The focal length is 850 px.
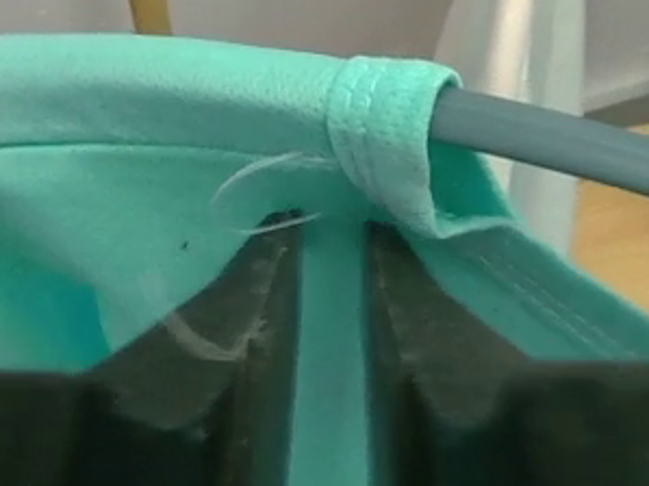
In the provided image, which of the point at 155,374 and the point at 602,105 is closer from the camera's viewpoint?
the point at 155,374

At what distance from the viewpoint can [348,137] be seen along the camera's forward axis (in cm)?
11.7

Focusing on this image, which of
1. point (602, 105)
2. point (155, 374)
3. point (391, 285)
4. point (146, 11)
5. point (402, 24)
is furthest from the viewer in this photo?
point (602, 105)

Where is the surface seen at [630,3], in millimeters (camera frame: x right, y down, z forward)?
(303, -237, 813)

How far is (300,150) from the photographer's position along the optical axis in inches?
4.94

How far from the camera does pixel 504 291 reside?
13.2cm

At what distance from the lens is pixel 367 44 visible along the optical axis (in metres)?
0.724

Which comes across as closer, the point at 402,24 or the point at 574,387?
the point at 574,387

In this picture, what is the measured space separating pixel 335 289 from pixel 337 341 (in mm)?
11

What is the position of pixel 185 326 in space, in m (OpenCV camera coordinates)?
(-0.015, 0.009, 0.096)

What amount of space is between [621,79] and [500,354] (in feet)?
2.890

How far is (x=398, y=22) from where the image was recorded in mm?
720

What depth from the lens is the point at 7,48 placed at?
0.145m

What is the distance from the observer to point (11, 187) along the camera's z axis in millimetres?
151

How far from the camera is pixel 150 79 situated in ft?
0.428

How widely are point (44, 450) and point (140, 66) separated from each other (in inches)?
4.16

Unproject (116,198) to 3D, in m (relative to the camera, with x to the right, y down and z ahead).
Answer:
(-0.036, -0.008, 0.147)

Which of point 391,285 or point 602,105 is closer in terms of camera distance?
point 391,285

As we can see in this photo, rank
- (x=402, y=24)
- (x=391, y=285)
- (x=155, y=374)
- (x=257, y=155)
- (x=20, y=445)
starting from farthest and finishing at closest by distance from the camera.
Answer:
(x=402, y=24) → (x=257, y=155) → (x=391, y=285) → (x=155, y=374) → (x=20, y=445)

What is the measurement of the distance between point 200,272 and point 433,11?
2.031 ft

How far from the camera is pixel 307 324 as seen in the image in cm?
14.7

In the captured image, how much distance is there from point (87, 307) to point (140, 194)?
0.138ft
